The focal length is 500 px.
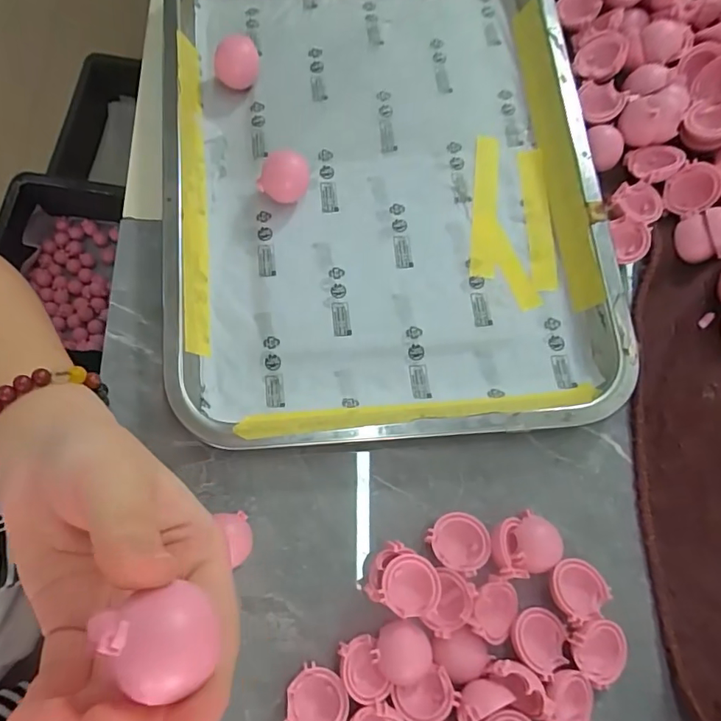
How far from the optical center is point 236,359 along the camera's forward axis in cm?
29.0

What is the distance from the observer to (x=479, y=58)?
1.240ft

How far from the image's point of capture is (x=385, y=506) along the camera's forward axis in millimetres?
277

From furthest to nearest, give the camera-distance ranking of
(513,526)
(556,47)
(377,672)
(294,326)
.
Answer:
(556,47) > (294,326) > (513,526) > (377,672)

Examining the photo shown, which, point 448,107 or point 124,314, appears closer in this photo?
point 124,314

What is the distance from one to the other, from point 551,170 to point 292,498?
26.5 cm

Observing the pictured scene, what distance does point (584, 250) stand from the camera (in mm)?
323

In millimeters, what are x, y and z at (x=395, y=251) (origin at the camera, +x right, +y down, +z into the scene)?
(20, -67, 323)

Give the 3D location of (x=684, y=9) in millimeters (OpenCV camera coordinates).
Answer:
(214, -233, 379)

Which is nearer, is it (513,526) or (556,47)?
(513,526)

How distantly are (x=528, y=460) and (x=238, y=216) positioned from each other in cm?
22.9

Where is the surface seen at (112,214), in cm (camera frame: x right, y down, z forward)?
(-49.2, -28.5, 95.5)

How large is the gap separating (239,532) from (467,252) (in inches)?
8.56

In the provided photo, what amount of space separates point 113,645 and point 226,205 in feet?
0.880

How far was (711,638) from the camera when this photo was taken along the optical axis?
0.267 m

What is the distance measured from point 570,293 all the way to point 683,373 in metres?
0.079

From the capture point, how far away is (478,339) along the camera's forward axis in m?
0.312

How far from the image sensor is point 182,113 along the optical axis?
1.034ft

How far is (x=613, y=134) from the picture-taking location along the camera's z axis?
13.98 inches

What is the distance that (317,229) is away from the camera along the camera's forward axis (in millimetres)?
322

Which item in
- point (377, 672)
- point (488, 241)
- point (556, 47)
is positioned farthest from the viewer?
point (556, 47)

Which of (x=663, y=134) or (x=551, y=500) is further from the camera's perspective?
(x=663, y=134)

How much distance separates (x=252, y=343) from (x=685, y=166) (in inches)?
11.39
